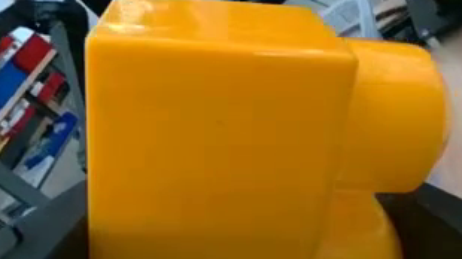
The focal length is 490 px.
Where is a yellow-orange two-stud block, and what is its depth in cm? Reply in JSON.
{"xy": [266, 119], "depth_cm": 7.2}
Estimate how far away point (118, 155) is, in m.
0.073
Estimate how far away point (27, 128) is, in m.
4.244
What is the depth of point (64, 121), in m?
4.355
